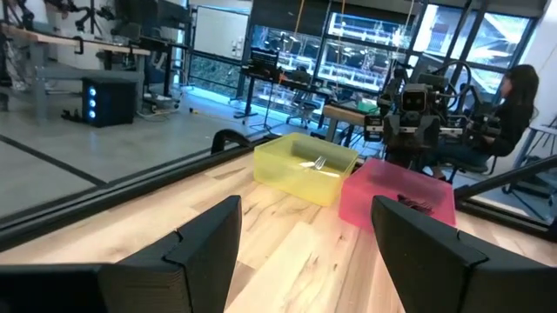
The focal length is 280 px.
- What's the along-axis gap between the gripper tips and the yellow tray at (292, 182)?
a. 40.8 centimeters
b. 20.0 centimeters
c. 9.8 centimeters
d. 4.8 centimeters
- a
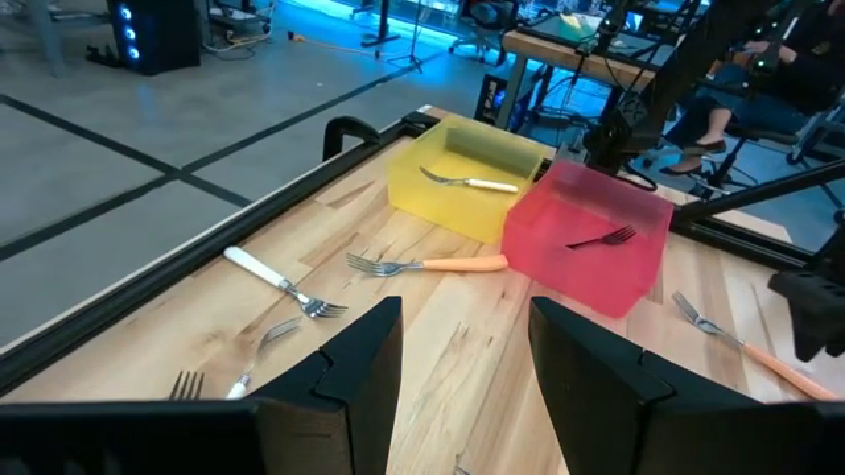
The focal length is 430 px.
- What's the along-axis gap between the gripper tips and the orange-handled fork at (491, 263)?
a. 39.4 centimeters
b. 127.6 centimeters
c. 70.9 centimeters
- a
